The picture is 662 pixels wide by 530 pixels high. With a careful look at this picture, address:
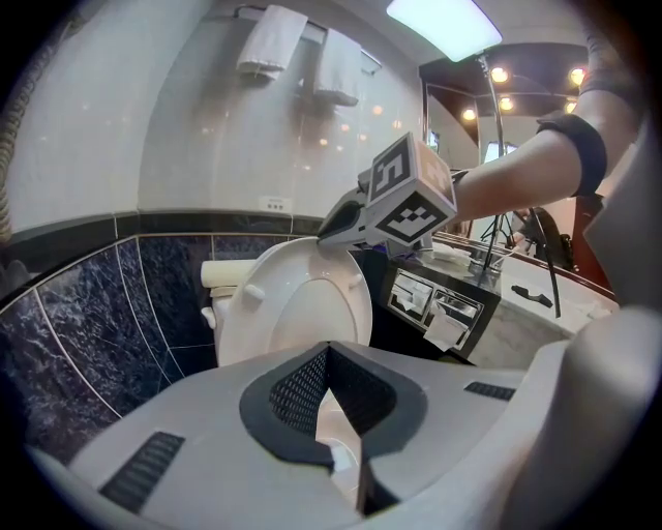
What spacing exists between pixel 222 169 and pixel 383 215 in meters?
0.45

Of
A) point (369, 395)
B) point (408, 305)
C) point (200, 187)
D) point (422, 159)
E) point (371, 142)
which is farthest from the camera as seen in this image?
point (371, 142)

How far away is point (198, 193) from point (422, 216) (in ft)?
1.62

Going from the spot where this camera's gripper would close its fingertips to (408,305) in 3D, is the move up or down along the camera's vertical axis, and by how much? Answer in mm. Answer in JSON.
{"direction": "down", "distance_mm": 93}

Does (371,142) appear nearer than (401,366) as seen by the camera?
No

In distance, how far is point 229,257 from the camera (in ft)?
1.39

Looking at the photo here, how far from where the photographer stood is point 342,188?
1.784 feet

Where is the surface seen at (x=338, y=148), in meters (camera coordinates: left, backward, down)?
(-0.039, -0.482, -0.408)

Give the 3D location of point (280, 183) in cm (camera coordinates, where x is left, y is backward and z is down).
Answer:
(14.2, -43.2, -24.1)

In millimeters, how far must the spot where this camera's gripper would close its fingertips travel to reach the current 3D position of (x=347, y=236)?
136

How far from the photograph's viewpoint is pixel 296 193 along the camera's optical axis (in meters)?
0.47

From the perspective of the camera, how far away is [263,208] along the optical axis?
431mm

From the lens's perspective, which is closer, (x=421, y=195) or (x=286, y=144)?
(x=421, y=195)

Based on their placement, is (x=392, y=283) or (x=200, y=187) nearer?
(x=200, y=187)

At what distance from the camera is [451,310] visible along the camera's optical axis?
1.286 feet

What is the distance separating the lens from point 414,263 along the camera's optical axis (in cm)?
50.3

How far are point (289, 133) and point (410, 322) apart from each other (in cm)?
75.6

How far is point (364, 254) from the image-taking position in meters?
0.70

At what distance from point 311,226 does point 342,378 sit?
490 mm

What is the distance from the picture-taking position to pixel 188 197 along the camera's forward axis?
0.31 m

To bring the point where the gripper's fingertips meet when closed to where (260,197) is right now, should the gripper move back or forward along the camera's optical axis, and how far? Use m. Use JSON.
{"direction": "forward", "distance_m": 0.305}

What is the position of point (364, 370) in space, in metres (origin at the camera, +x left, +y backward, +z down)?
(-0.019, -0.071, 0.055)

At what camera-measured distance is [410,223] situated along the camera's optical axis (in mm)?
133

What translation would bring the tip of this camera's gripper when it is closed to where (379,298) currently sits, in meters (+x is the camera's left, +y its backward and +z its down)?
(-0.211, -0.532, 0.097)

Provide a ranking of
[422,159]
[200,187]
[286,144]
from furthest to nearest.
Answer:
[286,144]
[200,187]
[422,159]

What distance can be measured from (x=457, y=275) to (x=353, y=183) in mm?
494

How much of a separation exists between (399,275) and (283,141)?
0.60m
